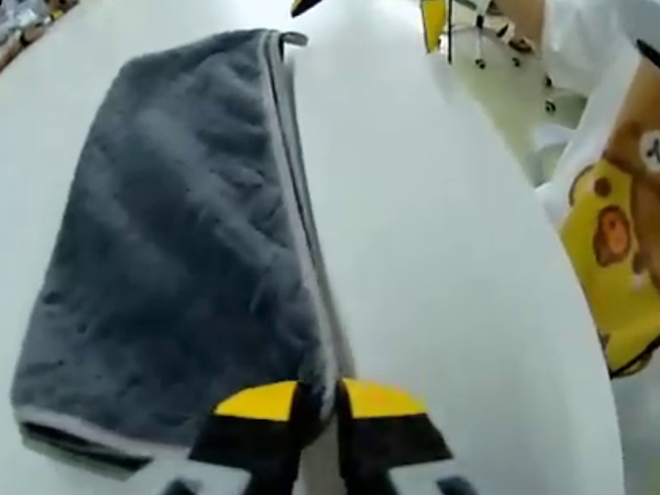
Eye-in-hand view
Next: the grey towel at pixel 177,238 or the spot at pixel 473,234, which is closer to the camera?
the grey towel at pixel 177,238
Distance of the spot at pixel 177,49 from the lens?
9.9 in
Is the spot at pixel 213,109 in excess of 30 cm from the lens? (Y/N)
N
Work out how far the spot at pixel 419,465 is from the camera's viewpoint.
2.5 in
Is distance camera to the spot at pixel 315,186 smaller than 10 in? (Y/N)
Y
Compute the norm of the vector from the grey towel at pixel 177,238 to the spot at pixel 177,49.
8.6 in
